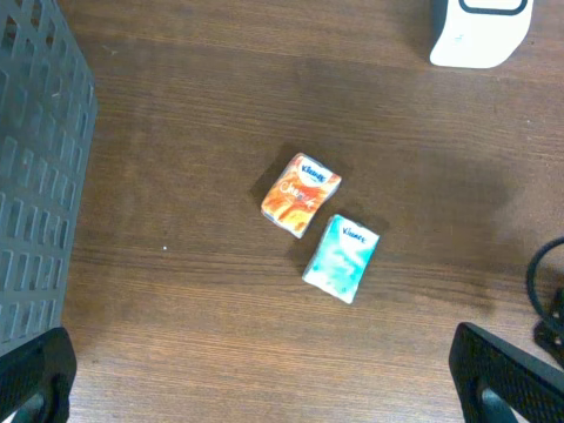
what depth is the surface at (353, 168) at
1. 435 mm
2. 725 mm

1

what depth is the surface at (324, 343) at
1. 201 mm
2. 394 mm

2

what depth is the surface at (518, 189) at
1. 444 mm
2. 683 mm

1

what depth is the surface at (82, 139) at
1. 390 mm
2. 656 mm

1

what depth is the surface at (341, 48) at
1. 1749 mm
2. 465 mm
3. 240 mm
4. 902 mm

2

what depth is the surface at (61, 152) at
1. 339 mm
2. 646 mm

1

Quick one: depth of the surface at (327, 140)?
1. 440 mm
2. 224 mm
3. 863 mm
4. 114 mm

1

